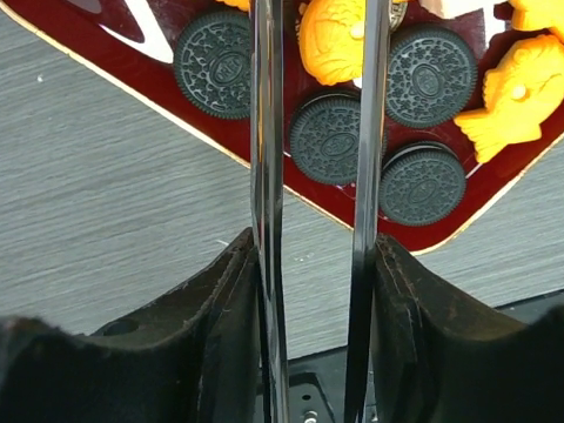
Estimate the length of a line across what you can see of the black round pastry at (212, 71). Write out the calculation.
Physical size ≈ 4.2 cm
Opposite edges: (212, 13), (212, 115)
Size in the image = 115 − 13 = 102 px
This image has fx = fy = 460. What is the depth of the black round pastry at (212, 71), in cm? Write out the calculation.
Distance from the camera = focal length × physical size / size in the image = 460 × 4.2 / 102 = 18.9 cm
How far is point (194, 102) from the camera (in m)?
0.197
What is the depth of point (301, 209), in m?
0.249
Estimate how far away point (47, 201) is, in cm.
23.0
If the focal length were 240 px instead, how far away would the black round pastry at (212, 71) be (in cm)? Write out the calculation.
Distance from the camera = focal length × physical size / size in the image = 240 × 4.2 / 102 = 9.9 cm
